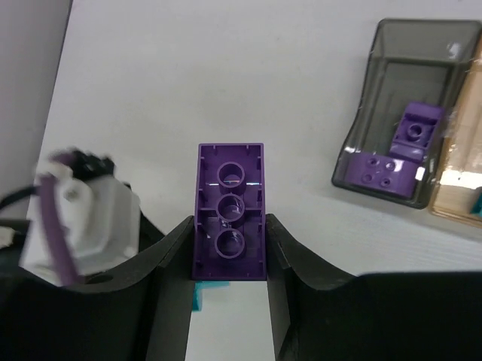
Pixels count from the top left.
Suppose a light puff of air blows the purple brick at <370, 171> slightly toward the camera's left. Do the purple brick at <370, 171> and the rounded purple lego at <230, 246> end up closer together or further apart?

Closer together.

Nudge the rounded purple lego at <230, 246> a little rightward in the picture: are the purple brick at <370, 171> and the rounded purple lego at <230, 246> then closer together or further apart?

Closer together.

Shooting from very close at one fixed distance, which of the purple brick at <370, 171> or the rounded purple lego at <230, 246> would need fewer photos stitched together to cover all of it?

The rounded purple lego.

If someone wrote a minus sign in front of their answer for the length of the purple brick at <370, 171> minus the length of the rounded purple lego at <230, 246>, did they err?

Yes.

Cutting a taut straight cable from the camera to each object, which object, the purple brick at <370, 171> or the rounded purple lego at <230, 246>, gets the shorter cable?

The rounded purple lego.

